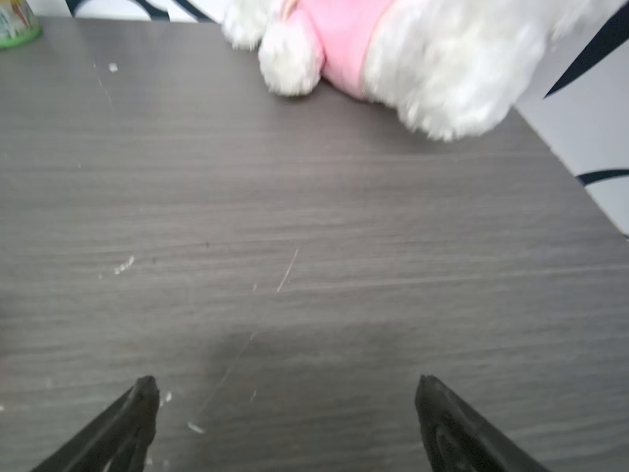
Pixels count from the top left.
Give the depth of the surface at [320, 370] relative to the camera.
12.4 centimeters.
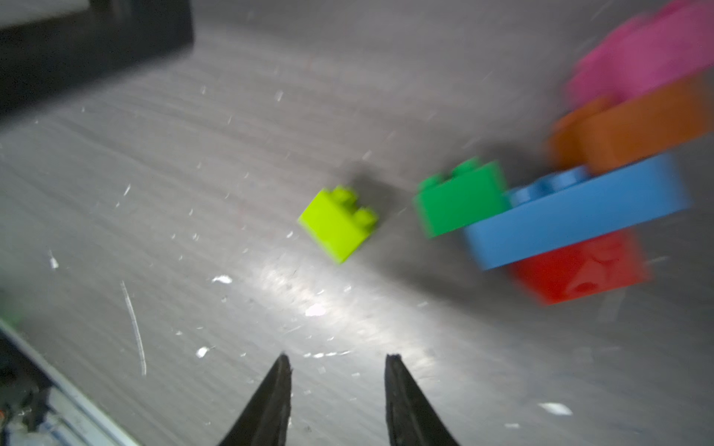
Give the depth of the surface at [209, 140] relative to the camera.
17.8 centimeters.
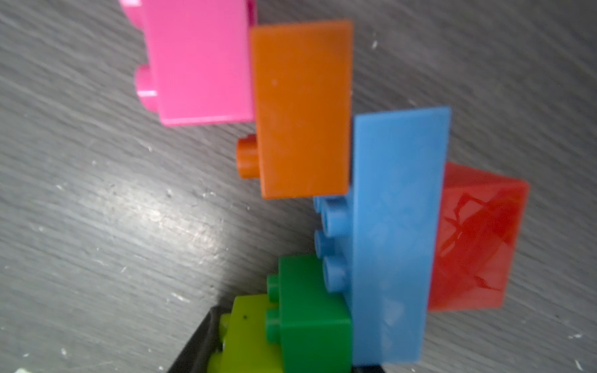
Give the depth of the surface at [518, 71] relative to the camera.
7.5 centimeters.
